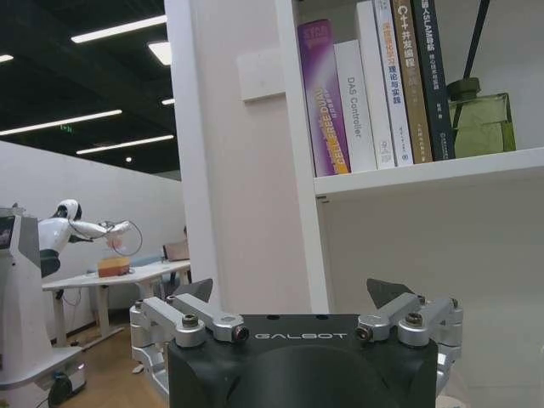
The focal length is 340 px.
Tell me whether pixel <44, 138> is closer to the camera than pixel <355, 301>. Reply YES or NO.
NO
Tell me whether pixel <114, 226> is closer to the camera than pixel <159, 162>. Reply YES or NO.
YES
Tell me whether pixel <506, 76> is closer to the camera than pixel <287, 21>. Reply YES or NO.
NO
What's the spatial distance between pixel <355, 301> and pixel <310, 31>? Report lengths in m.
0.423
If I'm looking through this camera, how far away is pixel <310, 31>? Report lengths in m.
0.417
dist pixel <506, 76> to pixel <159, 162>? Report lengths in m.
6.281
